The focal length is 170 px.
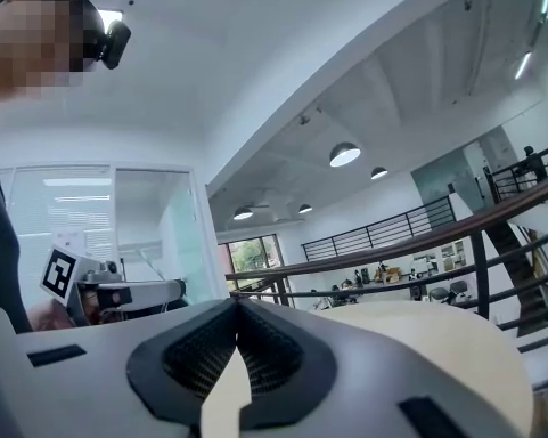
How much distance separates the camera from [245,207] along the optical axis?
4518 mm

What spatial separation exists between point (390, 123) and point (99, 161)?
6525mm

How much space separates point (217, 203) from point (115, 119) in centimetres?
363.1

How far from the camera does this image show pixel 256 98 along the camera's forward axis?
1.369m

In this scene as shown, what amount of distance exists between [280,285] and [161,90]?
110.41 inches

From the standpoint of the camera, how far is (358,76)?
2.638 meters

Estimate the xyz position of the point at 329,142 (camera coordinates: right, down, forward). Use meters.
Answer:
(1.607, -2.104, 4.556)

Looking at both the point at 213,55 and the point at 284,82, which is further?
the point at 213,55

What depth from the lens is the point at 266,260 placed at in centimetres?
671.0

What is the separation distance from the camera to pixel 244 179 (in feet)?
15.833

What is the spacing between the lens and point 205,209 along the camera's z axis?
74.62 inches

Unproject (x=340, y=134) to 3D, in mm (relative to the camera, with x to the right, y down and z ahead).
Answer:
(1840, -2236, 4321)

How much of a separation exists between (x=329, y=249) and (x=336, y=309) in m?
6.591

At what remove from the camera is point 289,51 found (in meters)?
1.078

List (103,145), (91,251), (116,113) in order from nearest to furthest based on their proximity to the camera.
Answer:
(91,251)
(103,145)
(116,113)

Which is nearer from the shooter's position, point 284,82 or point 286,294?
point 284,82

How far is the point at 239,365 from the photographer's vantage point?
0.550 m

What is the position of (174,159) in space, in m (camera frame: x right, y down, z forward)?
(-1.185, -0.732, 1.788)

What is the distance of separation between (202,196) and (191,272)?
942 millimetres

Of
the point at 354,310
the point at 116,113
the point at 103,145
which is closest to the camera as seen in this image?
the point at 354,310

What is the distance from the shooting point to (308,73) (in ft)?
3.230

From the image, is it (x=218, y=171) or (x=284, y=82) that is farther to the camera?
(x=218, y=171)

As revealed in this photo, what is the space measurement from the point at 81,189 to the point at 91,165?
27.4 centimetres
